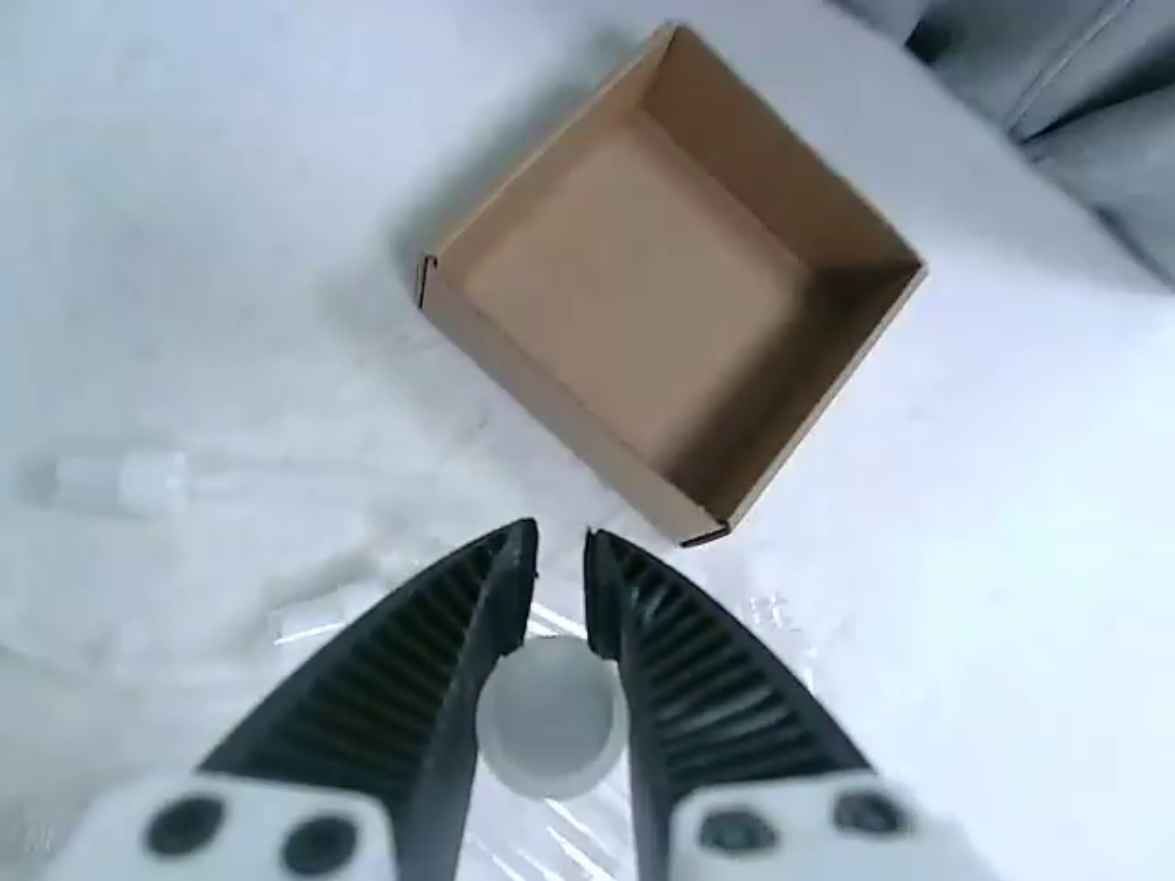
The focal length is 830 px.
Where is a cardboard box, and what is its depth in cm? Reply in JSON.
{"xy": [645, 312], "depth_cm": 37.4}
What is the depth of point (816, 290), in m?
0.400
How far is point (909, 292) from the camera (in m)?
0.345
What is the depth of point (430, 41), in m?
0.379
